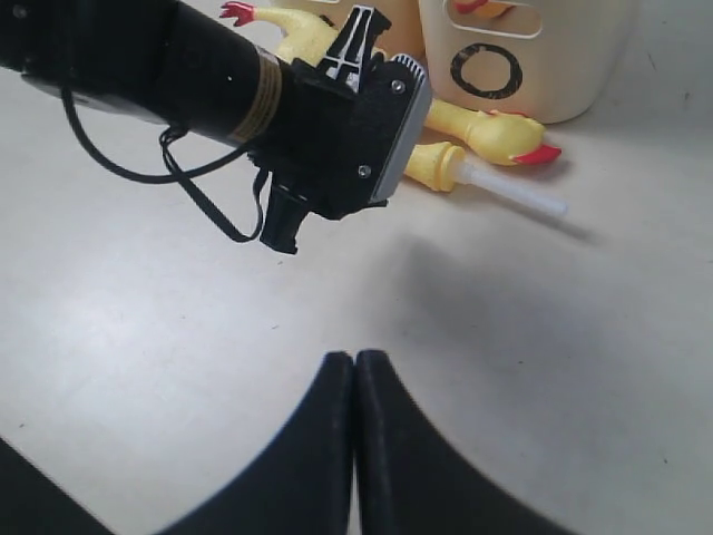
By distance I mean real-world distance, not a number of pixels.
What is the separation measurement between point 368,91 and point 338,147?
0.031 meters

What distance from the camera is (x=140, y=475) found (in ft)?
1.203

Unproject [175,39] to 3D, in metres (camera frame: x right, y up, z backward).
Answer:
(-0.077, 0.088, -0.237)

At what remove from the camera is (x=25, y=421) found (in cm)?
40.6

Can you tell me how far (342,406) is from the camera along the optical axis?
0.301ft

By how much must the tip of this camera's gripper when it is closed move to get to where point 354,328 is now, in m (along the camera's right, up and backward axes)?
(0.001, -0.031, -0.285)

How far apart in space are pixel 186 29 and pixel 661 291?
1.120 feet

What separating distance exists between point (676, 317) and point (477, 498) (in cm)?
36.3

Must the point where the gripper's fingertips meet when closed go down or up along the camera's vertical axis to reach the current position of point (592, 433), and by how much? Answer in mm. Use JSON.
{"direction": "down", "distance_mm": 82}

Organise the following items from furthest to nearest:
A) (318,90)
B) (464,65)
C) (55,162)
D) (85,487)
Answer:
1. (55,162)
2. (464,65)
3. (85,487)
4. (318,90)

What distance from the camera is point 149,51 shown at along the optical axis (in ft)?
0.759

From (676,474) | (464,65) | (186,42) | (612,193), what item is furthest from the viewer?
(464,65)

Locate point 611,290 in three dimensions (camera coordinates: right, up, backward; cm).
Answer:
(18.0, -3.3, -38.8)

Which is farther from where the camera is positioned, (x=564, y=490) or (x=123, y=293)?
(x=123, y=293)

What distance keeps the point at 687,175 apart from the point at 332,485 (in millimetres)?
462

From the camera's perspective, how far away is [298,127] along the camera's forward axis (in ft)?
0.933

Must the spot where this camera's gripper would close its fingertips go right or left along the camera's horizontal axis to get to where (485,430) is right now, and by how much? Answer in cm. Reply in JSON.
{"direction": "right", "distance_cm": 8.2}

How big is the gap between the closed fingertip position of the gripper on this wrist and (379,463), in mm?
44

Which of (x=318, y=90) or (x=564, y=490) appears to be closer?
(x=318, y=90)

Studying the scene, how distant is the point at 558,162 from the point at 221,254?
0.980 feet

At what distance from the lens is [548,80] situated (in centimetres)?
45.5

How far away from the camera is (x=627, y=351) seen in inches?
14.19

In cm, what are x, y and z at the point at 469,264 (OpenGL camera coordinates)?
(8.8, -1.6, -42.1)

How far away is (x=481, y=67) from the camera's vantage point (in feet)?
1.556

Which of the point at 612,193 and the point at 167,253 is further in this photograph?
the point at 167,253

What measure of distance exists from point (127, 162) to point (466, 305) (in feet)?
1.255

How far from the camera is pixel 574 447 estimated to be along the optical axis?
1.086 feet
